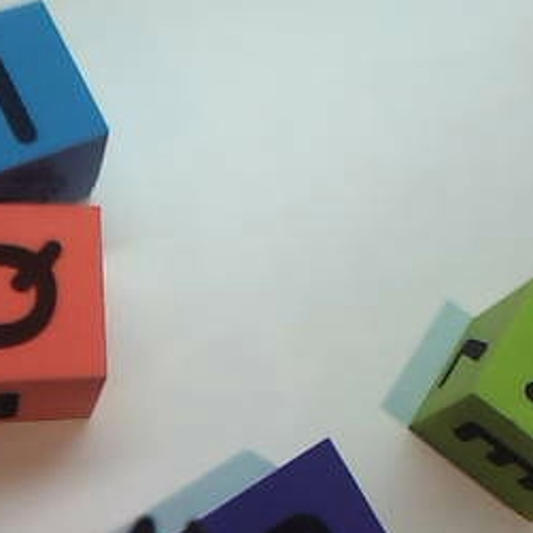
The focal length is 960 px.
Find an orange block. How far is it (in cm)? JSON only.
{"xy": [9, 281], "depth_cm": 26.3}
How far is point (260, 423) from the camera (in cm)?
31.5
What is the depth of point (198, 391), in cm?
31.4
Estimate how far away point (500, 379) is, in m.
0.287
